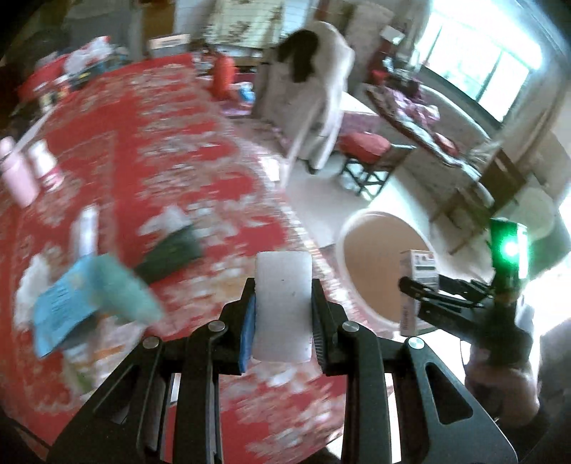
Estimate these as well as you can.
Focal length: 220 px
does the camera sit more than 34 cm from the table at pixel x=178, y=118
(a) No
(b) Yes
(b) Yes

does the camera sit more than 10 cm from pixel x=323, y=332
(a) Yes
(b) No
(b) No

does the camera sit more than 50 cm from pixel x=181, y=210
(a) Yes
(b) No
(b) No

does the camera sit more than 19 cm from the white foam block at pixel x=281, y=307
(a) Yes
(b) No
(b) No

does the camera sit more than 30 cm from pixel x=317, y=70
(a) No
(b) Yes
(b) Yes

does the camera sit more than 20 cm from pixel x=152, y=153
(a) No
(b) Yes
(b) Yes

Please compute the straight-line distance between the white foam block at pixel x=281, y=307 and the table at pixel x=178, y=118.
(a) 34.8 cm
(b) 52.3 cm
(b) 52.3 cm

